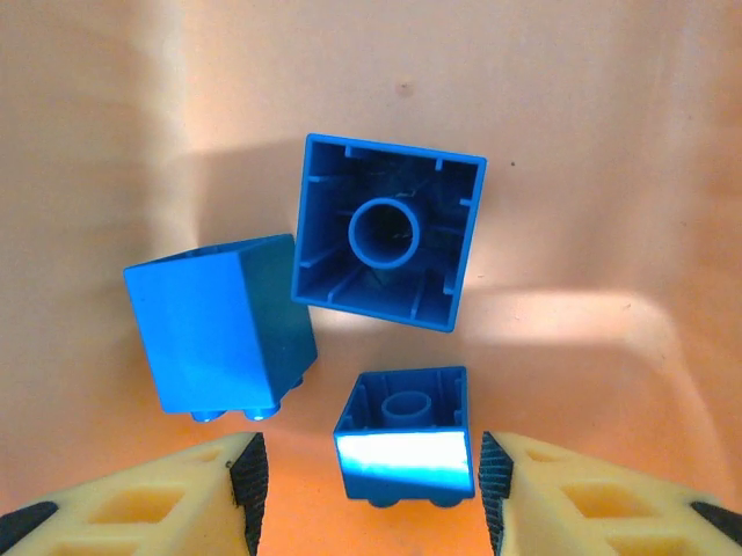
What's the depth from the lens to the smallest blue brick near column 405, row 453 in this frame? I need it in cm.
The camera is separated from the smallest blue brick near column 405, row 453 by 9.8 cm.

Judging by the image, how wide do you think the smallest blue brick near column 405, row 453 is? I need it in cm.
A gripper closing on the smallest blue brick near column 405, row 453 needs an opening of about 2.9 cm.

